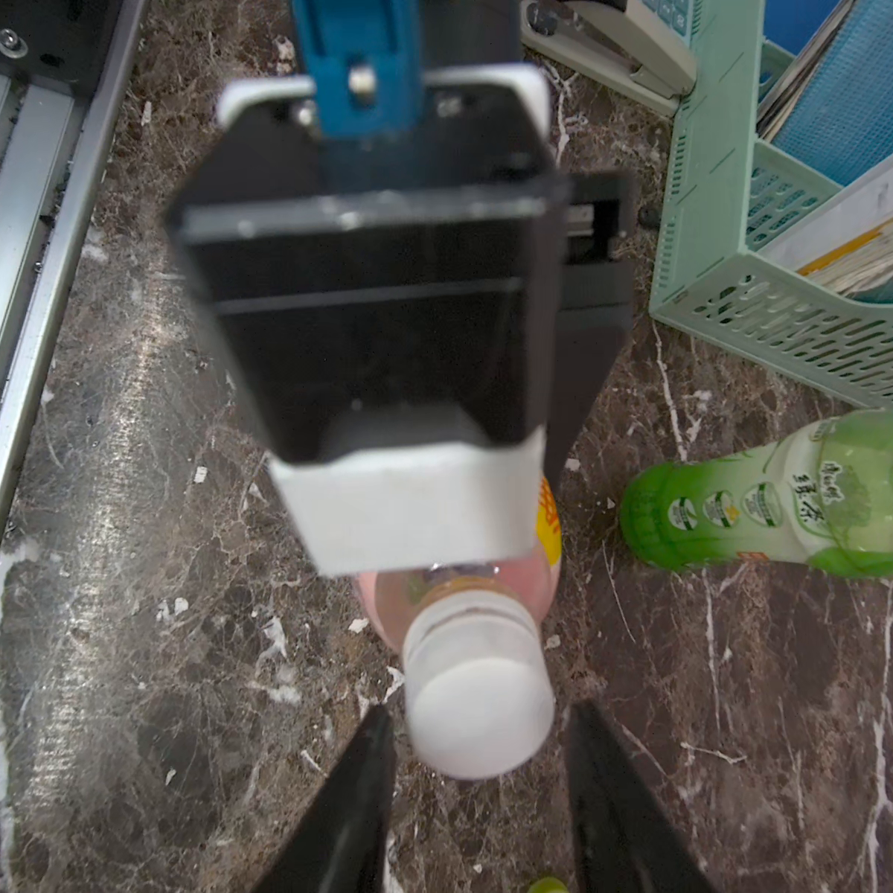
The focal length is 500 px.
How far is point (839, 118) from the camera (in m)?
0.329
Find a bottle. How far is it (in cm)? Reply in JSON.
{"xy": [883, 494], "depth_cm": 19.0}
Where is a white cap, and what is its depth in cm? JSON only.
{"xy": [477, 677], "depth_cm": 9.2}
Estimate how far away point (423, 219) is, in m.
0.036
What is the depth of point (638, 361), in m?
0.379
